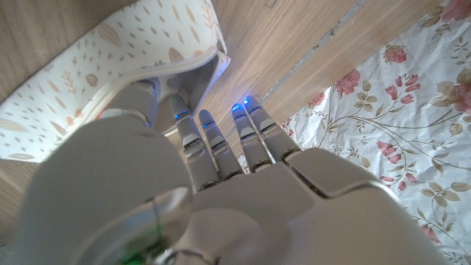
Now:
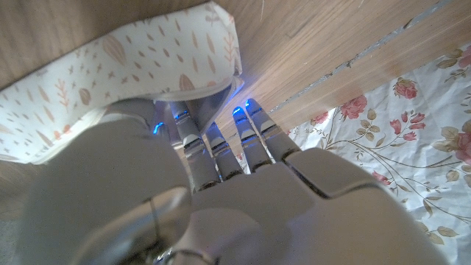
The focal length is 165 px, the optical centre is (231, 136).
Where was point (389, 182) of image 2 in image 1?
[395, 148]
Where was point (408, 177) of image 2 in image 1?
[412, 139]
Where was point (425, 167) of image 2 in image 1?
[428, 126]
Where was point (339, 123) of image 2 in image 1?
[336, 101]
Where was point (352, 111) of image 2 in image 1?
[347, 87]
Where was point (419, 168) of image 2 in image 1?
[421, 128]
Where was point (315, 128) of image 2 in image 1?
[314, 111]
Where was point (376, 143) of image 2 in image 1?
[375, 113]
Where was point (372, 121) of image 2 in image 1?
[368, 92]
